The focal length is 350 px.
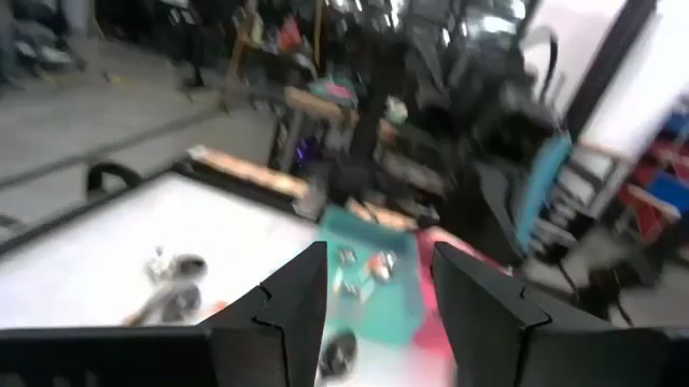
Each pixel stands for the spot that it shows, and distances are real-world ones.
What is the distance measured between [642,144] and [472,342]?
16.314 ft

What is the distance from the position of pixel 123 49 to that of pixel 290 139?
4273 millimetres

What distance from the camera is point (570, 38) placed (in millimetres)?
4293

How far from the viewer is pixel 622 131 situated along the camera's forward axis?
3.828m

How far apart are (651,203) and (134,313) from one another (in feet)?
15.632

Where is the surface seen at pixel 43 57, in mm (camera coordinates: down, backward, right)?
(-1306, -3233, -2851)

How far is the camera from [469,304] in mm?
79

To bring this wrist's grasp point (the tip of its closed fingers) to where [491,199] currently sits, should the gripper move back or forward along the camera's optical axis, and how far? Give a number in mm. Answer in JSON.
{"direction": "forward", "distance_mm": 129}

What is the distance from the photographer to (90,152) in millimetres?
2357

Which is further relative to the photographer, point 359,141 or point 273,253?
point 359,141

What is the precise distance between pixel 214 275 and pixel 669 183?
4.740 m

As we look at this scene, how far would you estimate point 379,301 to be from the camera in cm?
58.4

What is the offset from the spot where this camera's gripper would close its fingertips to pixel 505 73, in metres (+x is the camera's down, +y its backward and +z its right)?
(-0.129, -0.199, 0.130)

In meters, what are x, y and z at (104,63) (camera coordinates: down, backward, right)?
(-1.589, -4.118, -2.902)

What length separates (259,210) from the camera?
736 millimetres

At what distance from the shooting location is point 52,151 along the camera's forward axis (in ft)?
7.309

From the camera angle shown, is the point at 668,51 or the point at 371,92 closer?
the point at 371,92

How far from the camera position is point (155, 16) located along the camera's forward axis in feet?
15.346

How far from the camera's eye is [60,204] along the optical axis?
1811mm

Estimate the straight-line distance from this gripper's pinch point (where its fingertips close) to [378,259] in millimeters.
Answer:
578

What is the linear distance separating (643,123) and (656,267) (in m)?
4.148

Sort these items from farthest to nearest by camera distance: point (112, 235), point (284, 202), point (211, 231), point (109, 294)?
1. point (284, 202)
2. point (211, 231)
3. point (112, 235)
4. point (109, 294)

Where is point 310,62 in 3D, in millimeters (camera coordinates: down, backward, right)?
(-1585, -4113, -444)

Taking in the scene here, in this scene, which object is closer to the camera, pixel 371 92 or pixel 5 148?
pixel 371 92

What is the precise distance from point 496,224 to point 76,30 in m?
5.748

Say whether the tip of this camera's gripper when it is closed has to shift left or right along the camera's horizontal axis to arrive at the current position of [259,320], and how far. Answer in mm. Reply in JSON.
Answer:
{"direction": "left", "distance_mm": 25}

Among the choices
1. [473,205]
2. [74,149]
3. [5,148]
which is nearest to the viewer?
[473,205]
